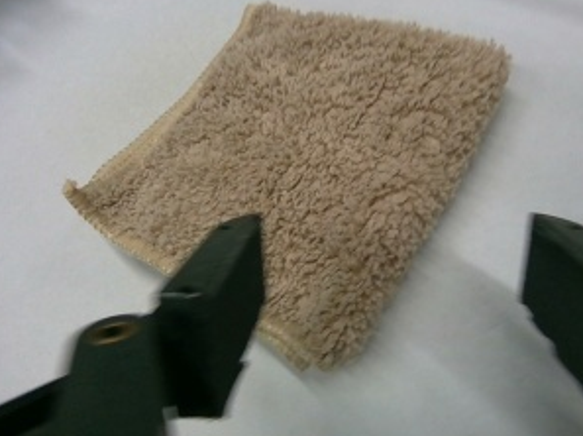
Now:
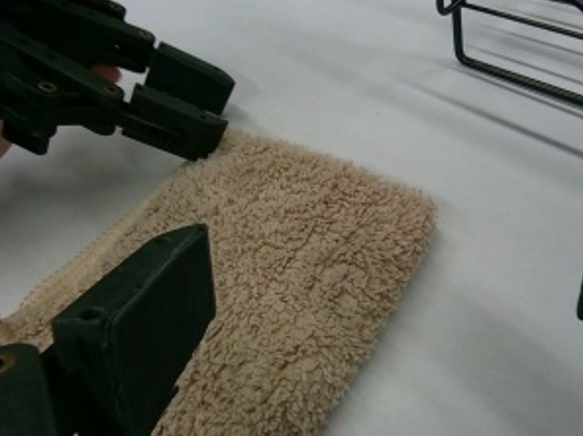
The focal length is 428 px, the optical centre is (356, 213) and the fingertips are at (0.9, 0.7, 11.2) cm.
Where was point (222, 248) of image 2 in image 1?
[289, 114]
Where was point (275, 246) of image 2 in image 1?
[345, 106]
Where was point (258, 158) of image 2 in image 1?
[314, 30]
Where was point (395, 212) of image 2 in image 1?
[469, 60]
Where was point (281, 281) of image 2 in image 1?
[356, 136]
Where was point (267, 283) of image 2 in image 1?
[341, 139]
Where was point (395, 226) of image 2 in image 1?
[470, 73]
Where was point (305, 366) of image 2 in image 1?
[395, 199]
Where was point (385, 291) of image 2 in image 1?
[467, 132]
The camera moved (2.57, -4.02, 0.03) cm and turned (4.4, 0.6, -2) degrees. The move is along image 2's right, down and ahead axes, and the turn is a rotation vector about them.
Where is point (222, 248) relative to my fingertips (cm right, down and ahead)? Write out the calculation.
In image 1: (289, 114)
Lens distortion: small
With the camera's turn undone = (289, 114) rotated by (-4.4, -0.6, 2) degrees = (288, 146)
Disparity in y = 146 − 248 = -102 px
Pixels from centre = 146 − 213 = -67 px
Depth = (focal length × move down − pixels from centre × move ahead) / disparity = (428 × (-4.02) − (-67) × 0.03) / (-102) = (-1720.56 − (-2.01)) / (-102) = -1718.55 / (-102) = 16.8 cm
Right of the camera = (x − centre x) × depth / focal length = (222 − 356) × 16.8 / 428 = -5.3 cm
Down from the camera = (y − centre y) × depth / focal length = (248 − 213) × 16.8 / 428 = 1.4 cm
Offset = (right, down, depth) − fingertips = (-5.3, 1.4, 16.8) − (0.9, 0.7, 11.2) = (-6.2, 0.7, 5.6) cm
Between the fingers? no
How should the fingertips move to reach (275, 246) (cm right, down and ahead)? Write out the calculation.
In image 1: (345, 106)
Lens distortion: small
With the camera's turn undone = (345, 106) rotated by (-4.4, -0.6, 2) degrees = (344, 140)
Disparity in y = 140 − 246 = -106 px
Pixels from centre = 140 − 213 = -73 px
Depth = (focal length × move down − pixels from centre × move ahead) / disparity = (428 × (-4.02) − (-73) × 0.03) / (-106) = (-1720.56 − (-2.19)) / (-106) = -1718.37 / (-106) = 16.2 cm
Right of the camera = (x − centre x) × depth / focal length = (275 − 356) × 16.2 / 428 = -3.1 cm
Down from the camera = (y − centre y) × depth / focal length = (246 − 213) × 16.2 / 428 = 1.2 cm
Offset = (right, down, depth) − fingertips = (-3.1, 1.2, 16.2) − (0.9, 0.7, 11.2) = (-4.0, 0.5, 5.0) cm
Between the fingers? no
